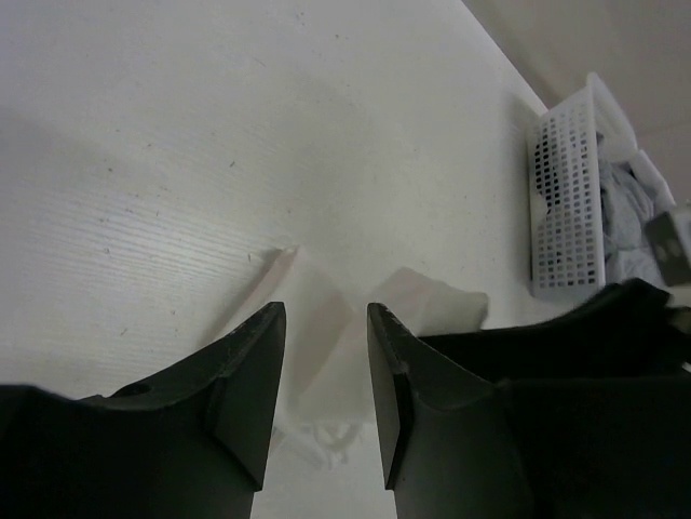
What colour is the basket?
White
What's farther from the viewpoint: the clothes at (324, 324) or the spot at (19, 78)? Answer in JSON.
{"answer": "clothes at (324, 324)"}
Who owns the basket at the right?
The photo doesn't show who owns the basket, so I can't tell.
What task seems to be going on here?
Probably sorting or folding laundry
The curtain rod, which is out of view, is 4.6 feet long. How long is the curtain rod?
The curtain rod is 4.6 feet long.
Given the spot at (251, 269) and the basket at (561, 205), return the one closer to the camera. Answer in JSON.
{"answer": "spot at (251, 269)"}
